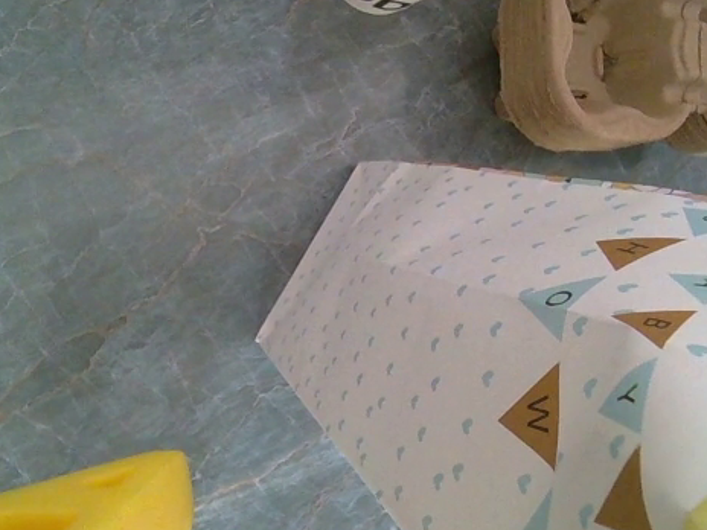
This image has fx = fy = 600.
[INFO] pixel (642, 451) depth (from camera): 78 mm
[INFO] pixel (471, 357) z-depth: 128 mm
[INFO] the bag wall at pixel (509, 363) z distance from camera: 115 mm
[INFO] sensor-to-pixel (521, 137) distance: 375 mm
